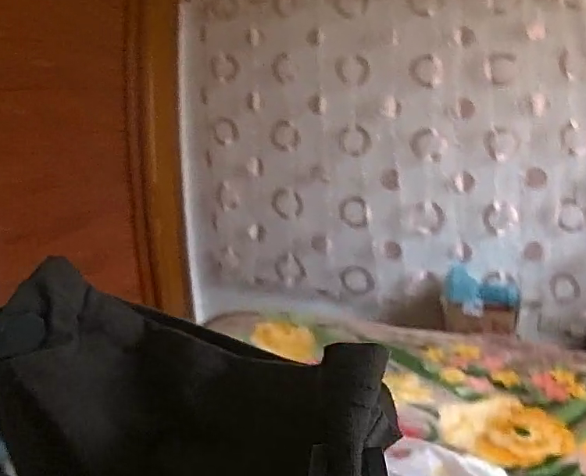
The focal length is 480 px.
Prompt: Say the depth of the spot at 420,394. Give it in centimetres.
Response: ~110.1 cm

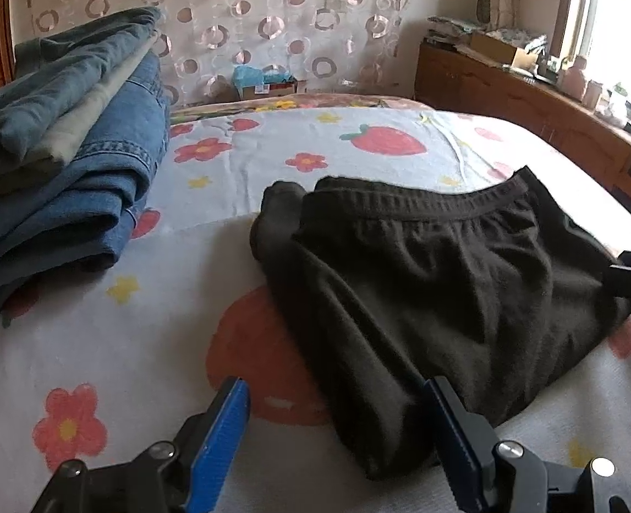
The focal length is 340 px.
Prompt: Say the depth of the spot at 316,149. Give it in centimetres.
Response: ~29.5 cm

